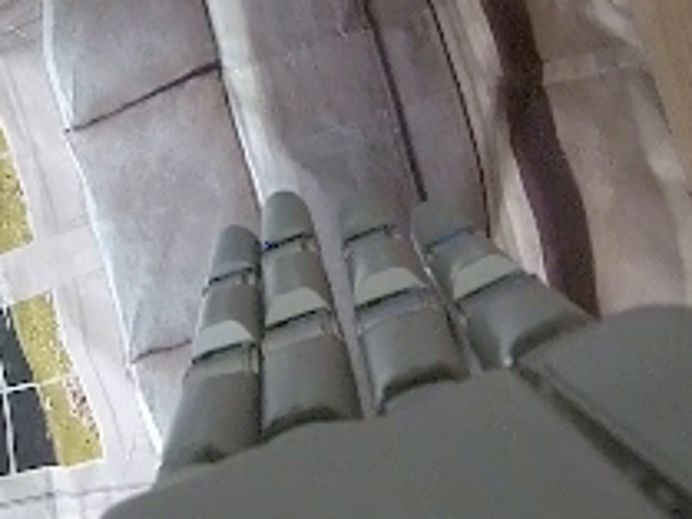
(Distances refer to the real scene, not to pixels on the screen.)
### Quick check: how far is the point at <432, 51> from the point at <405, 77>?
About 2.8 centimetres.

### Let me know whether the point at <197, 242> is farther from the camera than 100 centimetres. True or false?
False.

### how far is it the point at <481, 97> to the point at <518, 233>
About 9.8 centimetres.

### Distance between the point at <538, 199> and the point at <144, 385> please
About 33.8 centimetres.

